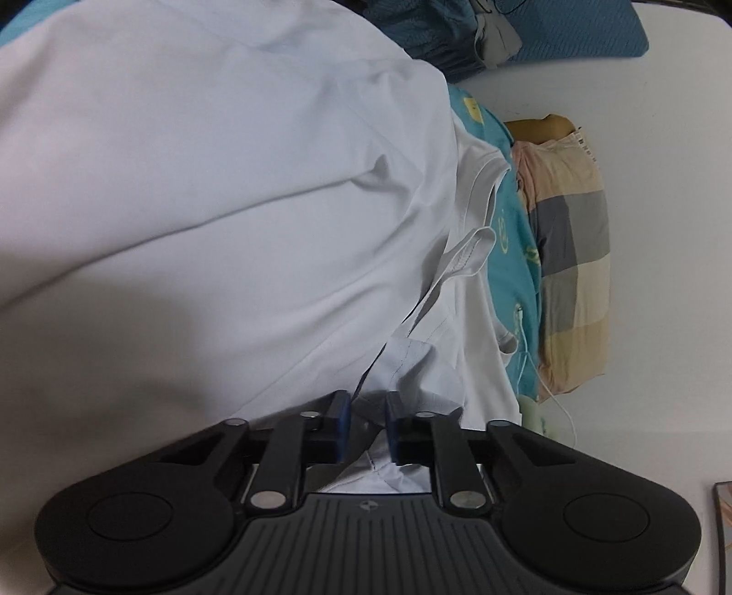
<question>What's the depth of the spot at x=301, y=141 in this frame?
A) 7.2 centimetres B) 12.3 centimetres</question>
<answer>B</answer>
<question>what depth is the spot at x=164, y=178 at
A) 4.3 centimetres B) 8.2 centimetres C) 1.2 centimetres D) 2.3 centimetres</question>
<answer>B</answer>
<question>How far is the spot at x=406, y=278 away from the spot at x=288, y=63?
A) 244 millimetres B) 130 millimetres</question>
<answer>B</answer>
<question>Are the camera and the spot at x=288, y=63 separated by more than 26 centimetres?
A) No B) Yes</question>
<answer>A</answer>
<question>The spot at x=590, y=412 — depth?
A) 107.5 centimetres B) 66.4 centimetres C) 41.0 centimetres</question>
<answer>A</answer>
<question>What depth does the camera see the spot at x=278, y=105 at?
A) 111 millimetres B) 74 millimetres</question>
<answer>A</answer>
